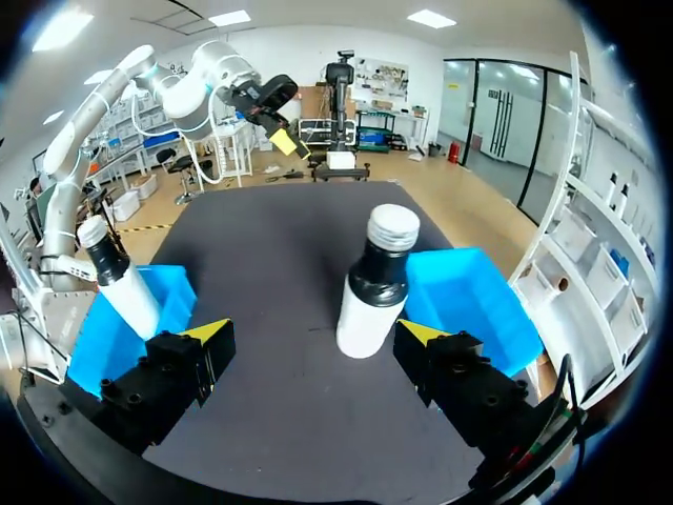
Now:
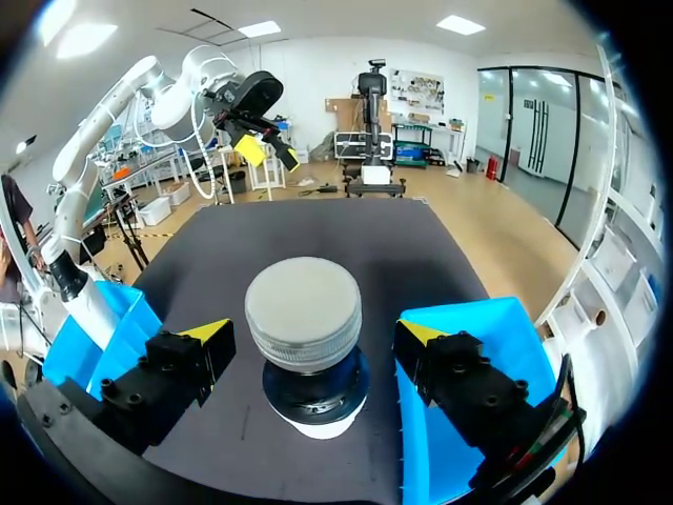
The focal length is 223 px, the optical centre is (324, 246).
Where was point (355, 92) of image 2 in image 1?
[322, 80]
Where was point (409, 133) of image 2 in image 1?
[372, 119]
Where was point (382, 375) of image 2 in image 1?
hidden
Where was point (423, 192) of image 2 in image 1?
[387, 175]
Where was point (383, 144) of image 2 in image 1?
[347, 131]
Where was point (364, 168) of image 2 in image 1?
[330, 154]
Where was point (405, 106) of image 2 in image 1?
[368, 94]
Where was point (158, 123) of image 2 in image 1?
[170, 113]
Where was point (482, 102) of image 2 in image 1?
[445, 90]
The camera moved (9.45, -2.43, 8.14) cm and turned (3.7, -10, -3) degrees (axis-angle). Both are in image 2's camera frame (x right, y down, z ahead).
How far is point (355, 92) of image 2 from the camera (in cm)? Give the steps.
Match in image 1: (322, 80)
Lens distortion: too large to triangulate
Depth by eye: about 323.4 cm
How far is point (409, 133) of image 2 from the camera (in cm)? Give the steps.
Match in image 1: (372, 119)
Lens distortion: too large to triangulate
Depth by eye: about 348.8 cm
